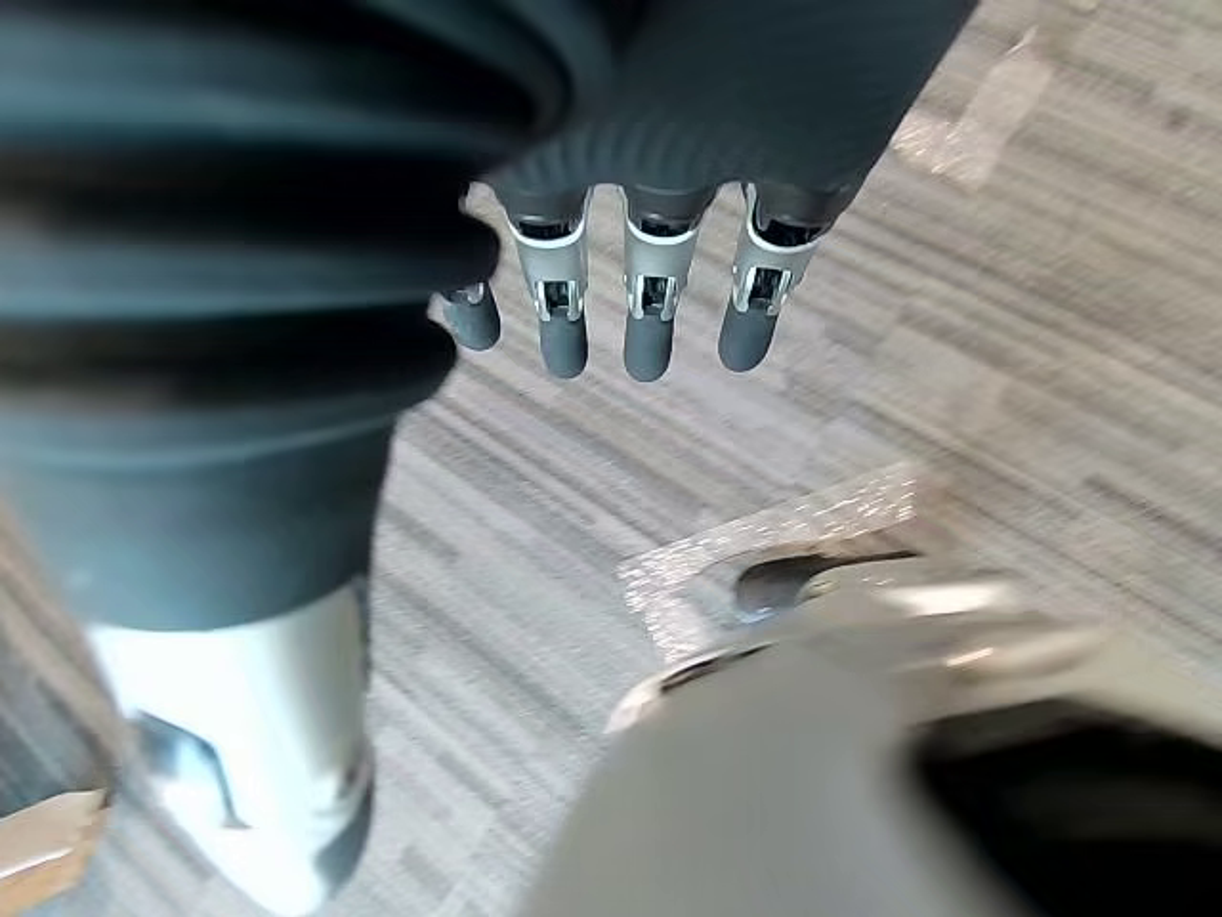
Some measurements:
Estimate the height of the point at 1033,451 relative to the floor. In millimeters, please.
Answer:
0
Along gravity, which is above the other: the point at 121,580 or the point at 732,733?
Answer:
point at 121,580
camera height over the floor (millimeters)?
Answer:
596
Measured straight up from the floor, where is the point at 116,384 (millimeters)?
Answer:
563
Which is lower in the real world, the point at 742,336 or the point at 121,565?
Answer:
point at 742,336
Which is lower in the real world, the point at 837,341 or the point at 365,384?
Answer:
point at 837,341
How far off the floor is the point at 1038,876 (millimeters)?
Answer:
442
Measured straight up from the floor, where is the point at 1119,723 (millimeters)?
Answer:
395
